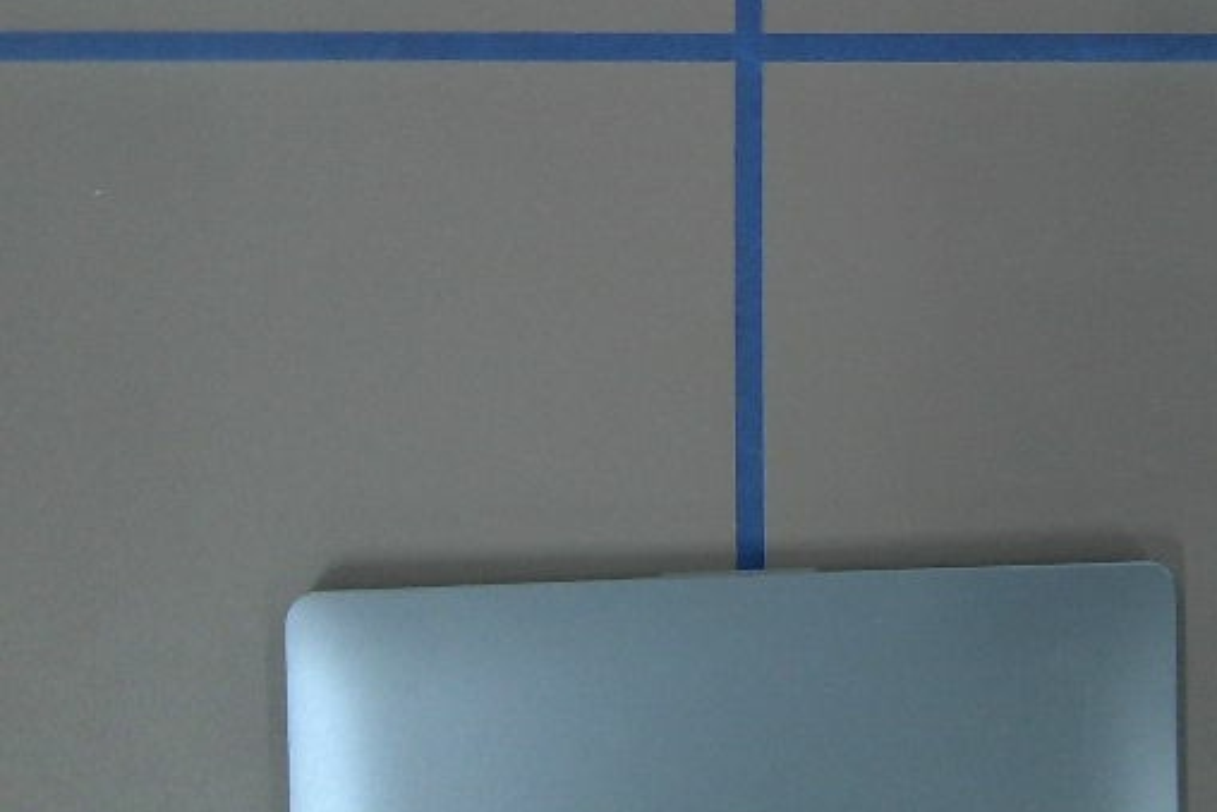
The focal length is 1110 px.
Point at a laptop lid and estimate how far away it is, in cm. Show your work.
Location: (993, 695)
Edges: (288, 698), (1175, 698)
Apparent size = 1175 - 288 = 887 px
True size: about 29.6 cm
Distance = focal length * true size / apparent size = 1110 * 29.6 / 887 = 37.0 cm
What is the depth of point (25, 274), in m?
0.369
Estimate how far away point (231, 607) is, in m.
0.373
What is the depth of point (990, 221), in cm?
38.7
